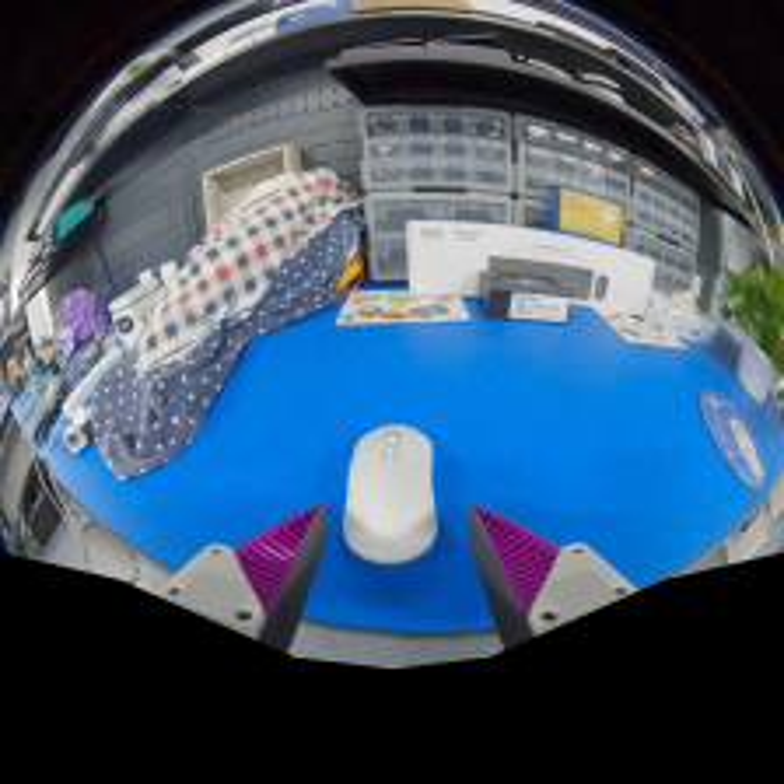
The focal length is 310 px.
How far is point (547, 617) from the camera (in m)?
0.060
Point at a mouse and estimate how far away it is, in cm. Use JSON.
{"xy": [390, 505], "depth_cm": 19.0}
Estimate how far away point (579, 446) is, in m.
0.245
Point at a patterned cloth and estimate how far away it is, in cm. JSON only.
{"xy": [141, 421], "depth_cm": 28.8}
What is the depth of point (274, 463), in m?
0.253
